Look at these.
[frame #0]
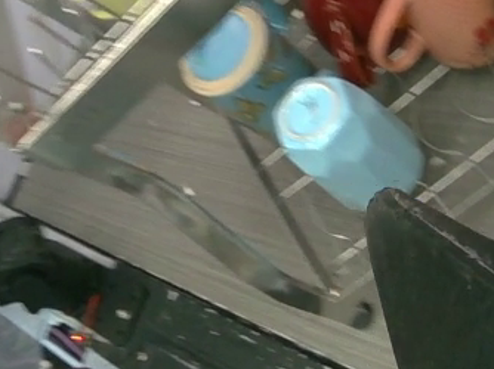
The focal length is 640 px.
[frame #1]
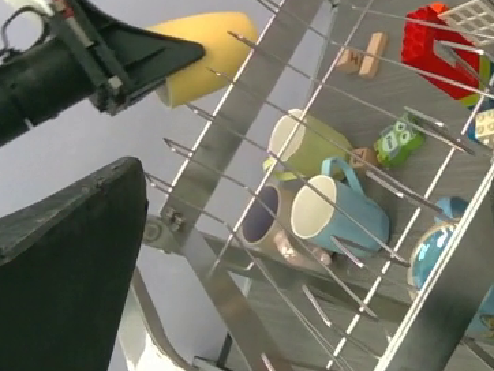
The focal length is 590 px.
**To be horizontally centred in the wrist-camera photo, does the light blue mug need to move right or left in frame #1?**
left

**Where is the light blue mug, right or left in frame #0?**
right

